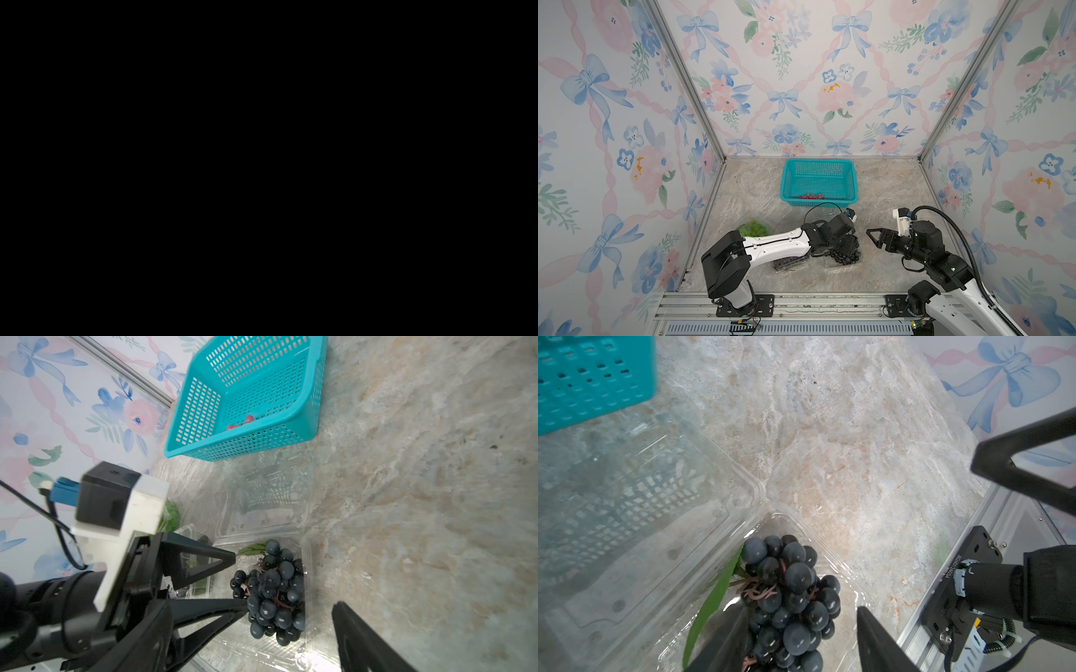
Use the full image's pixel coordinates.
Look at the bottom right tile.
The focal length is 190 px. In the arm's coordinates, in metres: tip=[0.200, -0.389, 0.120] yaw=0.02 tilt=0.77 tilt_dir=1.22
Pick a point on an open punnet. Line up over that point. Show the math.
Open punnet: pixel (782, 522)
Spot straight below the gripper: (768, 585)
Offset right in the image ≈ 0.013 m
Offset up in the image ≈ 0.062 m
Image right, in the arm's axes = (cos(yaw), sin(yaw)) = (cos(0.02), sin(0.02)) = (1.000, 0.020)
Image up, in the arm's axes = (-sin(yaw), cos(yaw)) = (-0.020, 1.000)
Move = offset right × image right + offset up × image up = 0.013 × (1.000, 0.020) + 0.062 × (-0.020, 1.000) = (0.012, 0.062) m
New position = tip + move = (0.200, -0.389) + (0.012, 0.062) = (0.212, -0.327) m
Distance to move = √(0.012² + 0.062²) = 0.063 m
Lined up before the move (within 0.02 m)? 0.063 ≥ 0.02, so no
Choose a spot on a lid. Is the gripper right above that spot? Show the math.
Lid: pixel (625, 511)
Spot straight below the gripper: (768, 585)
Offset right in the image ≈ -0.129 m
Offset up in the image ≈ 0.064 m
Image right, in the arm's axes = (cos(yaw), sin(yaw)) = (cos(0.02), sin(0.02)) = (1.000, 0.020)
Image up, in the arm's axes = (-sin(yaw), cos(yaw)) = (-0.020, 1.000)
Move = offset right × image right + offset up × image up = -0.129 × (1.000, 0.020) + 0.064 × (-0.020, 1.000) = (-0.130, 0.061) m
New position = tip + move = (0.200, -0.389) + (-0.130, 0.061) = (0.070, -0.328) m
Distance to move = √((-0.130)² + 0.061²) = 0.144 m
Lined up (within 0.02 m)? 0.144 ≥ 0.02, so no
